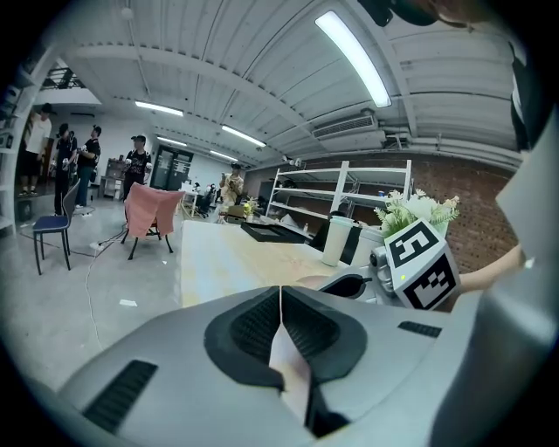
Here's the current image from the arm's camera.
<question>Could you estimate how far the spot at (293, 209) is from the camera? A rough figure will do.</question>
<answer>301 cm</answer>
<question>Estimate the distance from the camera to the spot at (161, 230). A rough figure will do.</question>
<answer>126 cm</answer>
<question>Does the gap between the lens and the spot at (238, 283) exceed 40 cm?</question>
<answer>no</answer>
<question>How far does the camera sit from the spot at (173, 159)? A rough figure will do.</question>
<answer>452 cm</answer>
